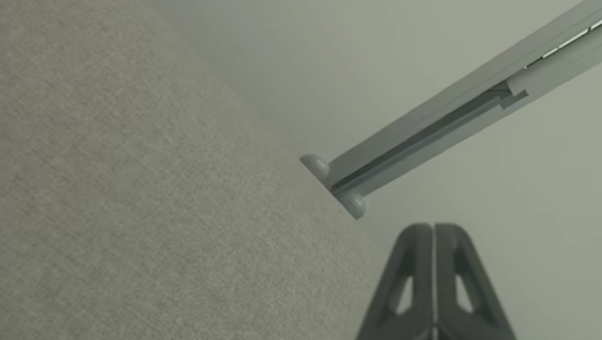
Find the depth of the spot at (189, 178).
Approx. 313 mm.
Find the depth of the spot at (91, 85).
Approx. 299 mm.
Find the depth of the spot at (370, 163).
Approx. 740 mm.
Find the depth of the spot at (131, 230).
Approx. 262 mm.
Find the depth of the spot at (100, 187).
Approx. 263 mm.
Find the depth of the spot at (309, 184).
Approx. 429 mm.
